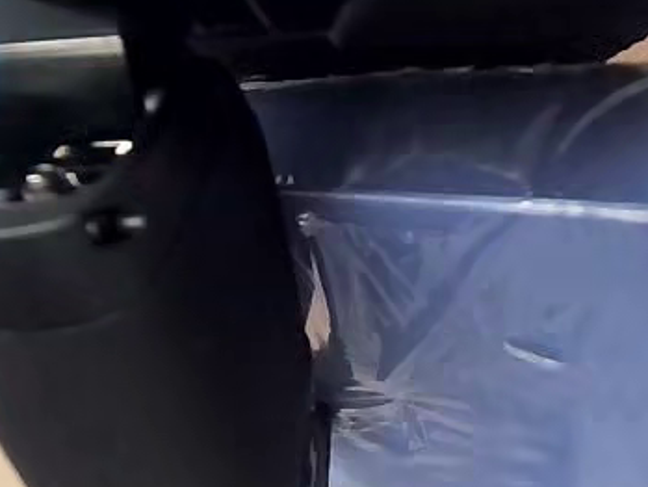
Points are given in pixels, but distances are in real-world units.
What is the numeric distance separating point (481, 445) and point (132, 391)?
0.064 m

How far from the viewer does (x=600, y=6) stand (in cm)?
5.8

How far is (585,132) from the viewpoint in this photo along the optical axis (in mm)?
71

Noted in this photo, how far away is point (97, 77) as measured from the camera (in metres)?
0.057

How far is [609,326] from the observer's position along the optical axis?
7.3 centimetres

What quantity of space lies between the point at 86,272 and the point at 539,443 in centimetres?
7.6

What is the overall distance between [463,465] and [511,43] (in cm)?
7.8

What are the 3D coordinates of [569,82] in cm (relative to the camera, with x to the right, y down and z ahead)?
(3.4, -2.2, 7.5)

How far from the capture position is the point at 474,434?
0.324 feet

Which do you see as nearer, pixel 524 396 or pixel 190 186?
pixel 190 186

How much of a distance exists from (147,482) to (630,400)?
0.217 ft

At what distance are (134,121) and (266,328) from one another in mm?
30

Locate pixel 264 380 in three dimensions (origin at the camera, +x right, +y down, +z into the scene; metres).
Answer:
(-0.008, 0.018, 0.074)

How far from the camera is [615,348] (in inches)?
2.93

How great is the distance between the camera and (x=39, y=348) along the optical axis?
2.32 inches

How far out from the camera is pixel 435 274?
81 millimetres

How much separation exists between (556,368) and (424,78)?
47 mm

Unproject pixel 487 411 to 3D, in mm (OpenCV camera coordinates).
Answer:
(27, 28, 93)

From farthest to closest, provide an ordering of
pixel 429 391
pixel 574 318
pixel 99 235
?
pixel 429 391
pixel 574 318
pixel 99 235

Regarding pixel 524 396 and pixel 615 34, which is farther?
pixel 524 396

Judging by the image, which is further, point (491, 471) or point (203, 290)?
point (491, 471)

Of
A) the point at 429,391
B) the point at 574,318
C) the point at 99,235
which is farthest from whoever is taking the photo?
the point at 429,391

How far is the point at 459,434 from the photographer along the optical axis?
10.1 cm
